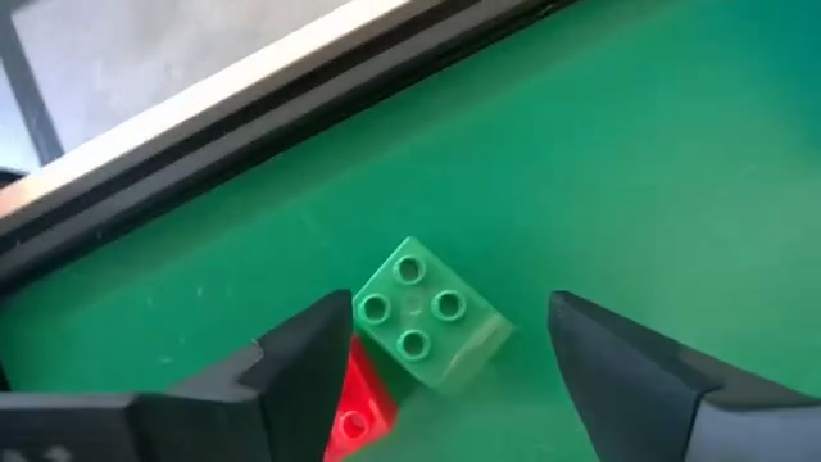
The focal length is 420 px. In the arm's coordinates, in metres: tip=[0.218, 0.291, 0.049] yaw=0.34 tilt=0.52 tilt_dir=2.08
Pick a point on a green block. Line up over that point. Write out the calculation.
Green block: pixel (417, 312)
Where the gripper would land: (453, 307)
Offset right in the image ≈ -0.011 m
Offset up in the image ≈ -0.002 m
Image right, in the arm's axes = (cos(yaw), sin(yaw)) = (cos(0.34), sin(0.34)) = (0.943, 0.333)
Image up, in the arm's axes = (-sin(yaw), cos(yaw)) = (-0.333, 0.943)
Move = offset right * image right + offset up * image up = -0.011 * (0.943, 0.333) + (-0.002) * (-0.333, 0.943) = (-0.010, -0.006) m
Goal = tip + move = (0.218, 0.291) + (-0.010, -0.006) = (0.208, 0.285) m
Distance to move = sqrt((-0.010)^2 + (-0.006)^2) = 0.012 m
Lined up to begin with (within 0.02 m)? 0.012 < 0.02, so yes
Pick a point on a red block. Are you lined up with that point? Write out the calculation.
Red block: pixel (357, 410)
Where the gripper would land: (453, 307)
Offset right in the image ≈ -0.031 m
Offset up in the image ≈ -0.033 m
Image right, in the arm's axes = (cos(yaw), sin(yaw)) = (cos(0.34), sin(0.34)) = (0.943, 0.333)
Image up, in the arm's axes = (-sin(yaw), cos(yaw)) = (-0.333, 0.943)
Move = offset right * image right + offset up * image up = -0.031 * (0.943, 0.333) + (-0.033) * (-0.333, 0.943) = (-0.018, -0.041) m
Goal = tip + move = (0.218, 0.291) + (-0.018, -0.041) = (0.200, 0.250) m
Distance to move = sqrt((-0.018)^2 + (-0.041)^2) = 0.045 m
Lined up (within 0.02 m)? 0.045 >= 0.02, so no
